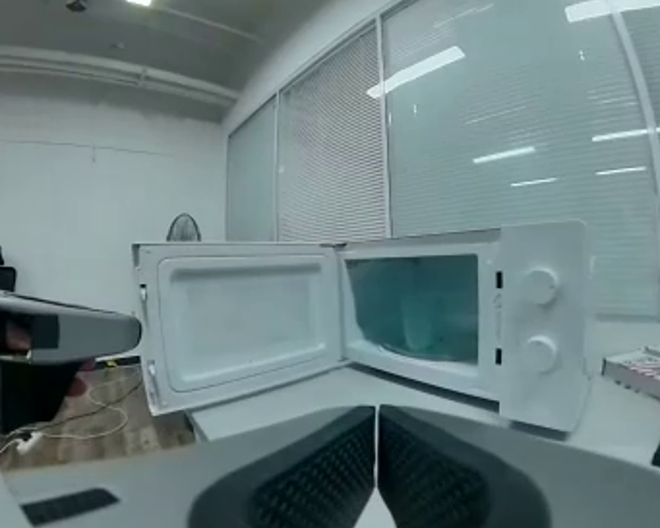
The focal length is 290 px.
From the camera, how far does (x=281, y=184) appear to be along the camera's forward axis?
2155mm

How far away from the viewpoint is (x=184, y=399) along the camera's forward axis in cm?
39.6

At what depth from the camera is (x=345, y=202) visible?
1.61 meters

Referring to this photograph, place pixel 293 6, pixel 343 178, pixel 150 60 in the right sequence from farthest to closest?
pixel 150 60 > pixel 293 6 > pixel 343 178

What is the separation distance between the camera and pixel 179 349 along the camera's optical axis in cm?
39.9

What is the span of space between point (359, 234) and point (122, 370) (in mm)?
2573

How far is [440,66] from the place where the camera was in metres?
1.10

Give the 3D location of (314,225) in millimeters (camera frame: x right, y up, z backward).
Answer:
(-100, 243, -1842)

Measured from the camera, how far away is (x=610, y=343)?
48.7cm

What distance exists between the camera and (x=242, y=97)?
274.1 centimetres

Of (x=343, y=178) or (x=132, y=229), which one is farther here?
(x=132, y=229)

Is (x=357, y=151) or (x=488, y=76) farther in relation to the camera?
(x=357, y=151)

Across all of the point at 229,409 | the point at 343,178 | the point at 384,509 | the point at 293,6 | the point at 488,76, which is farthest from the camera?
the point at 293,6

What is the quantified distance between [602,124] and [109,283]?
3.57 meters

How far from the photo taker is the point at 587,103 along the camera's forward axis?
670mm

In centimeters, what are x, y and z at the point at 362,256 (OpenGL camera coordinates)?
(6.0, 1.4, -53.4)

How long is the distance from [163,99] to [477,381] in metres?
3.73

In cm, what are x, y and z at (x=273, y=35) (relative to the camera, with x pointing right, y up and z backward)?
(-57.4, 207.2, -229.3)

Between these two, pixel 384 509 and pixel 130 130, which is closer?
pixel 384 509

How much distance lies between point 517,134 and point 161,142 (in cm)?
321.9

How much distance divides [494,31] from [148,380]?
153.4 cm

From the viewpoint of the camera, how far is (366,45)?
1451 millimetres

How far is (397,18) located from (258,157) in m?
1.58
